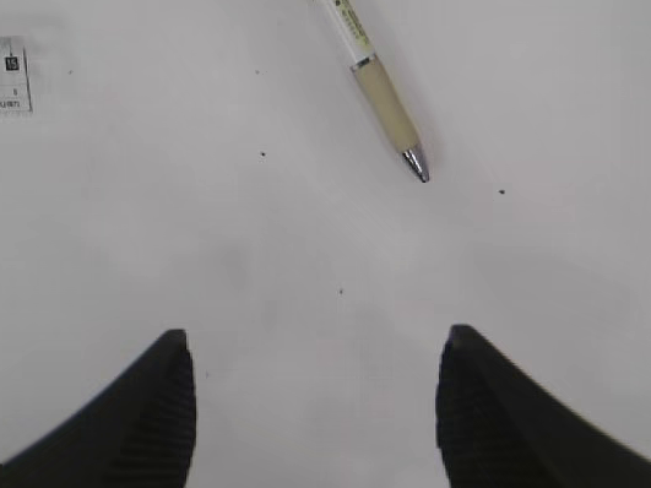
From the viewpoint of this photo, pixel <481, 428> is 96 mm away.
The distance between the lens and the beige grip at <372, 87> is 232 mm.
The straight-line distance between pixel <172, 81> and pixel <530, 195> is 155 mm.
Given pixel <172, 81> and pixel <223, 454>, the farther one from the lens is pixel <223, 454>.
In the real scene, pixel <551, 270> and the beige grip at <372, 87> are separated by 110 mm, point to point.
Pixel <103, 308> sits 265 mm from the camera.
The distance between the lens and pixel <530, 195> is 253 mm.
From the viewpoint of this photo, pixel <466, 144> is 248 mm away.
